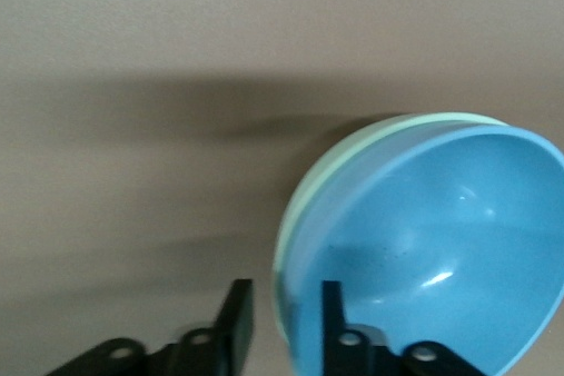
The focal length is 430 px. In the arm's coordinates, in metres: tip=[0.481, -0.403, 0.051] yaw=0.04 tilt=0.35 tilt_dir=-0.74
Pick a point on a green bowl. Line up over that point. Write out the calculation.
Green bowl: pixel (305, 198)
Going straight down, the gripper lands at: (286, 306)
Error right in the image ≈ 0.011 m
Error up in the image ≈ 0.040 m
Image right, in the arm's axes = (cos(yaw), sin(yaw)) = (cos(0.04), sin(0.04)) = (0.999, 0.040)
Image up, in the arm's axes = (-sin(yaw), cos(yaw)) = (-0.040, 0.999)
Move = error right × image right + error up × image up = 0.011 × (0.999, 0.040) + 0.040 × (-0.040, 0.999) = (0.009, 0.040) m
New position = tip + move = (0.481, -0.403) + (0.009, 0.040) = (0.490, -0.363) m
Distance to move = √(0.009² + 0.040²) = 0.041 m
Lined up before moving (within 0.02 m)? 0.041 ≥ 0.02, so no
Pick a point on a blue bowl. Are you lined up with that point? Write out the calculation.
Blue bowl: pixel (455, 238)
Going straight down, the gripper lands at: (286, 306)
Error right in the image ≈ 0.092 m
Error up in the image ≈ -0.006 m (as if seen from straight overhead; perspective puts the point's pixel above the landing spot)
Image right, in the arm's axes = (cos(yaw), sin(yaw)) = (cos(0.04), sin(0.04)) = (0.999, 0.040)
Image up, in the arm's axes = (-sin(yaw), cos(yaw)) = (-0.040, 0.999)
Move = error right × image right + error up × image up = 0.092 × (0.999, 0.040) + (-0.006) × (-0.040, 0.999) = (0.092, -0.002) m
New position = tip + move = (0.481, -0.403) + (0.092, -0.002) = (0.573, -0.405) m
Distance to move = √(0.092² + (-0.002)²) = 0.092 m
Lined up (within 0.02 m)? 0.092 ≥ 0.02, so no
